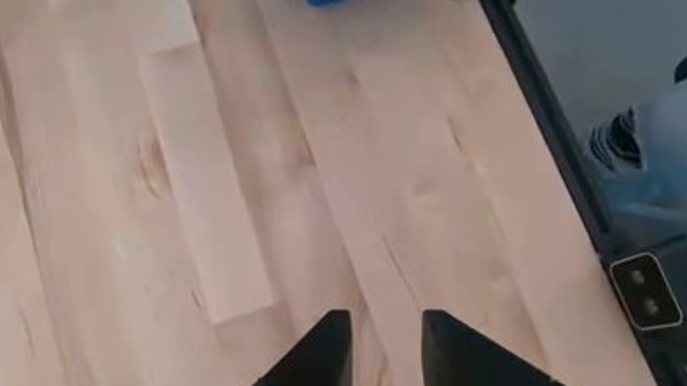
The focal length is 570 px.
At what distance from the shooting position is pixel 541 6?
1353 millimetres

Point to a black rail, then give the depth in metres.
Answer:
(542, 88), 0.396 metres

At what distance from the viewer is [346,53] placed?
39.9 centimetres

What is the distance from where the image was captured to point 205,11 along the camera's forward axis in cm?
40.6

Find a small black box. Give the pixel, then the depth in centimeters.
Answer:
(644, 290), 32.2 centimeters

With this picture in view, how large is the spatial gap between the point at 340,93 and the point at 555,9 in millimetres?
1138

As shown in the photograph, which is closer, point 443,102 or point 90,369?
point 90,369

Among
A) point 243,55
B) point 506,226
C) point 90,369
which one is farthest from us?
point 243,55

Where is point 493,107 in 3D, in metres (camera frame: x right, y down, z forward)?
(0.102, -0.057, 0.391)

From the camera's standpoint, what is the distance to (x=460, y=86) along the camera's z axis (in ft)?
1.295

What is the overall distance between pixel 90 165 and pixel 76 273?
71mm

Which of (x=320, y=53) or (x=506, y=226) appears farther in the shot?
(x=320, y=53)

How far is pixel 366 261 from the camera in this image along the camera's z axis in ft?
1.161

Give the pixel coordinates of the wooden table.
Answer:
[55, 184]

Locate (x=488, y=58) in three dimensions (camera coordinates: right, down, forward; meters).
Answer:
(0.101, -0.093, 0.402)

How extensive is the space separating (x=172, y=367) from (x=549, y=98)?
0.993 feet

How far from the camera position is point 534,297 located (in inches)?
13.79

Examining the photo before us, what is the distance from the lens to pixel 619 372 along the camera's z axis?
0.337 m

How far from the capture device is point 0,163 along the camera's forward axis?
36.6 centimetres

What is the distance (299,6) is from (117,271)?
21.9cm
